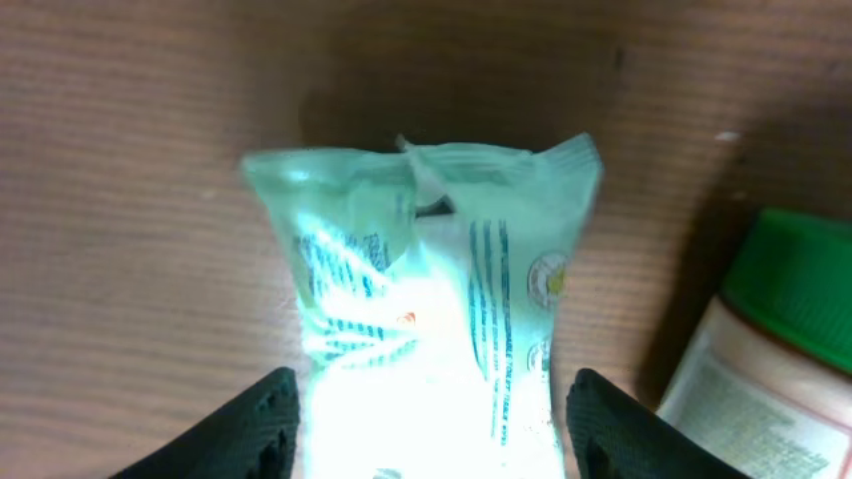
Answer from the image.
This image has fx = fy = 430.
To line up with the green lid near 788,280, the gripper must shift right.
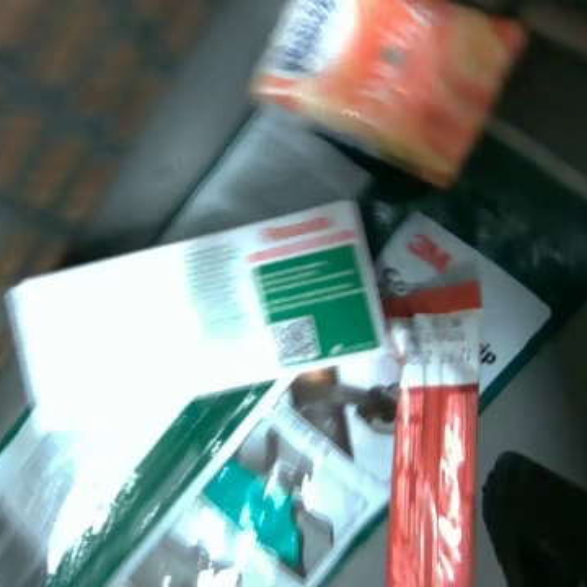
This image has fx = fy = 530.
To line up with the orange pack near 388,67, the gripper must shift right.
